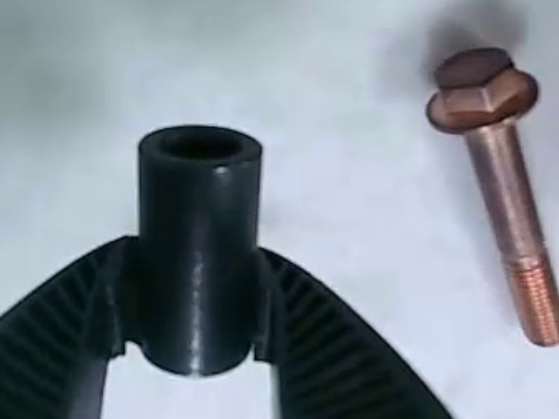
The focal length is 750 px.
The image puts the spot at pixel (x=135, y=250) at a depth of 13 cm.
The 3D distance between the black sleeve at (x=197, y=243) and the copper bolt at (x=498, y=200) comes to 7 cm.
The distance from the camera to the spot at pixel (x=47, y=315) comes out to 11 cm.
